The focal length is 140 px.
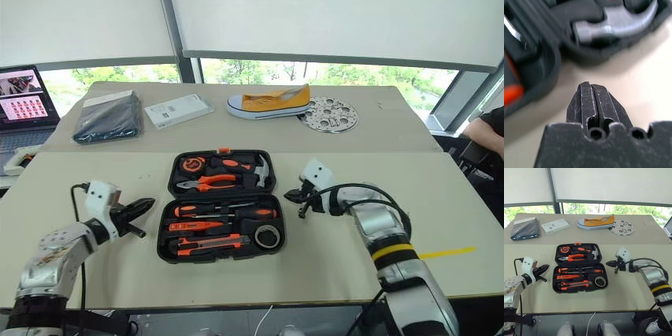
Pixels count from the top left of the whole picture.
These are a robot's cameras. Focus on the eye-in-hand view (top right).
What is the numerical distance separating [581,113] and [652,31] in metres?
0.14

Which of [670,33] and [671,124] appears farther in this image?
[670,33]

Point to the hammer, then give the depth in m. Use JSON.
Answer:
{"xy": [617, 20], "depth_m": 0.137}

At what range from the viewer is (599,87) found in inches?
3.39

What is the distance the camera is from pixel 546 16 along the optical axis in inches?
4.84

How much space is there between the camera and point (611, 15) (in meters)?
0.14

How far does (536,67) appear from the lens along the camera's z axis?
0.393 feet

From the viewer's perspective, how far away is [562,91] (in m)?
0.12

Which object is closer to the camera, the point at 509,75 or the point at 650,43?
the point at 509,75

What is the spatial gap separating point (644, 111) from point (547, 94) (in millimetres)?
87

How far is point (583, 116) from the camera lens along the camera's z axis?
62 millimetres

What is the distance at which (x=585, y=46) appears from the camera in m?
0.13

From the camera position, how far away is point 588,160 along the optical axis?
4.0 cm

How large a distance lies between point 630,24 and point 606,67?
0.05 metres

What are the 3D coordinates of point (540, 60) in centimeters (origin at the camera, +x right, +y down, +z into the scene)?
(-4.2, -2.1, 12.0)

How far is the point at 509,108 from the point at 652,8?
6.78 inches

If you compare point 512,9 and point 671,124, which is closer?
point 671,124

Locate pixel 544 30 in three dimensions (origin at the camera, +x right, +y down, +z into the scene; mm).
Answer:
(-37, -45, 114)
